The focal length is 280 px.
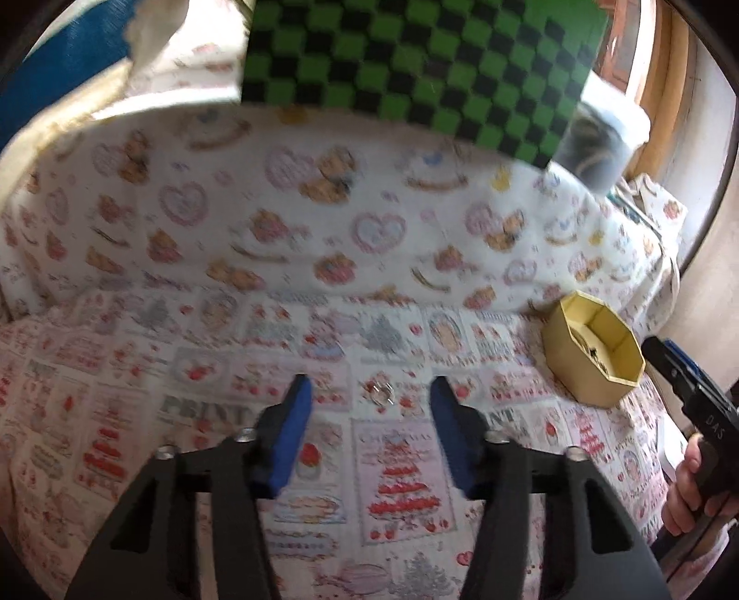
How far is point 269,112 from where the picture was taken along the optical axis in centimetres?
11.4

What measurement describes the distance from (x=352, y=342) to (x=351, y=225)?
0.08 metres

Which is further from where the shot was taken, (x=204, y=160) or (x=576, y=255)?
(x=576, y=255)

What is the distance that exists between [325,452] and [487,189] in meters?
0.18

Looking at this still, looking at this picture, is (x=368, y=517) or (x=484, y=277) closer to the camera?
(x=368, y=517)

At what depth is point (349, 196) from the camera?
0.16 metres

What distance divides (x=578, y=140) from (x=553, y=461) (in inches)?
9.61

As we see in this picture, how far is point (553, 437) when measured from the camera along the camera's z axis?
16.3cm

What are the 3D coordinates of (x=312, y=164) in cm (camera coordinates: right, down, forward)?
(-3.0, -7.9, 14.0)

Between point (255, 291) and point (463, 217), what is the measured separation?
15.7 centimetres

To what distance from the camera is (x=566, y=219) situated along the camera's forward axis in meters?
0.18

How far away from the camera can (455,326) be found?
0.735 ft

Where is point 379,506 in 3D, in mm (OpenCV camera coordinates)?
(6, 100, 119)

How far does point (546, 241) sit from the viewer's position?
19.5 centimetres

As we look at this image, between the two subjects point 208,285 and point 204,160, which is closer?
point 204,160

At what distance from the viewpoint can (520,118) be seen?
0.347 feet

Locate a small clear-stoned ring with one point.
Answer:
[381, 395]

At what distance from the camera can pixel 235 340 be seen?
16.7 cm
